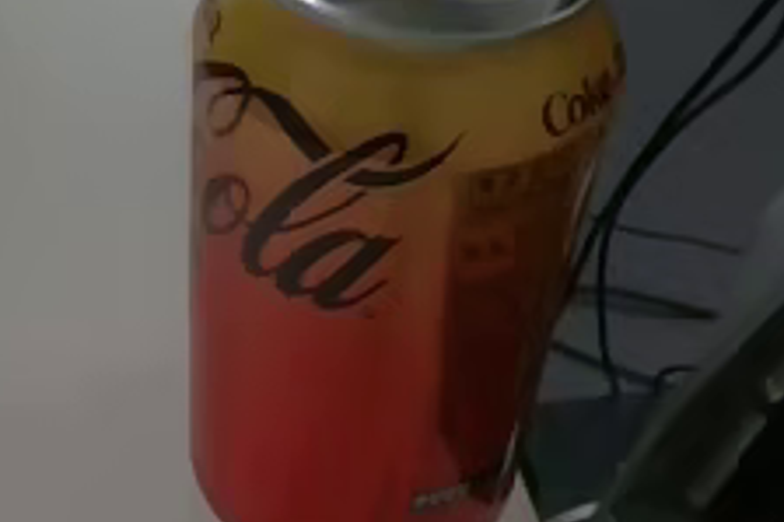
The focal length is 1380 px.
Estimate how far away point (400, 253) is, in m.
0.20
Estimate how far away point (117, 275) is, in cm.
33.4
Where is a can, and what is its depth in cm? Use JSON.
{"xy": [404, 222], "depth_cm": 19.9}
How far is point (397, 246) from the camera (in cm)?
20.2
